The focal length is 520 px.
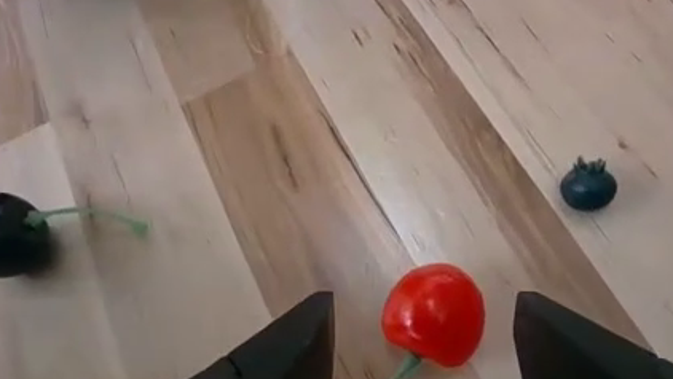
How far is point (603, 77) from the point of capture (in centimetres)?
16.4

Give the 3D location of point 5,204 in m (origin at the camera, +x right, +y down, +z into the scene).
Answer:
(-0.098, 0.005, 0.163)

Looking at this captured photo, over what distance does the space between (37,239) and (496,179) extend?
14.2 cm

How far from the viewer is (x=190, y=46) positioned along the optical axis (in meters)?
0.199

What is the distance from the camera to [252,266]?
0.157m

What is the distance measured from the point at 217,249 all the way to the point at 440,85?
9.0 centimetres

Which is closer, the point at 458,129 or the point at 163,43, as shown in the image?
the point at 458,129

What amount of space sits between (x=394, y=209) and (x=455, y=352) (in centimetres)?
4.9

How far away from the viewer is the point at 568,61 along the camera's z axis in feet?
0.553

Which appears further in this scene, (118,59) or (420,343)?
(118,59)

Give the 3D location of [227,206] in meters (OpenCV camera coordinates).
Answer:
(-0.034, 0.006, 0.168)

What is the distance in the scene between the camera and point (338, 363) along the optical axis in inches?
5.51

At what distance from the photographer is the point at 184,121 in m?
0.185

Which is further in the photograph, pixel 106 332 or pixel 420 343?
pixel 106 332

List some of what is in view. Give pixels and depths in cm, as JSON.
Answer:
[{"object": "small dark berry", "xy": [590, 183], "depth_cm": 13.8}, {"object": "red toy cherry", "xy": [432, 316], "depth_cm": 12.3}, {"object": "dark cherry", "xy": [0, 236], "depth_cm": 15.9}]

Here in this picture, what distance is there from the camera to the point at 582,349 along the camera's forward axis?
0.073 m

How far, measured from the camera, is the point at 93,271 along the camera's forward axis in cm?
16.6

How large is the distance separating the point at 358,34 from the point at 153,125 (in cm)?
7.8
